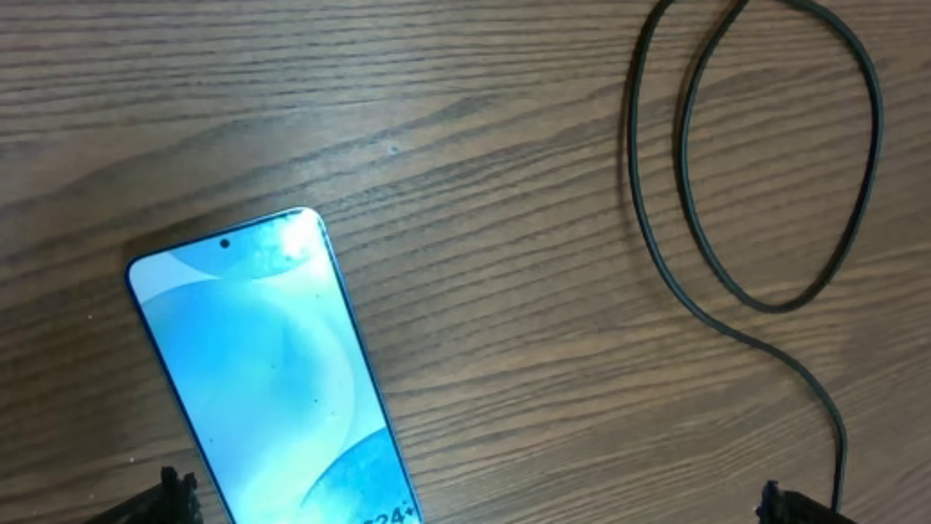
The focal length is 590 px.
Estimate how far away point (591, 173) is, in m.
0.286
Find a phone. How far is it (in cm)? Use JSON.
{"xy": [240, 294], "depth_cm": 22.7}
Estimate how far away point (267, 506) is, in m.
0.245
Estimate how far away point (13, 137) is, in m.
0.200
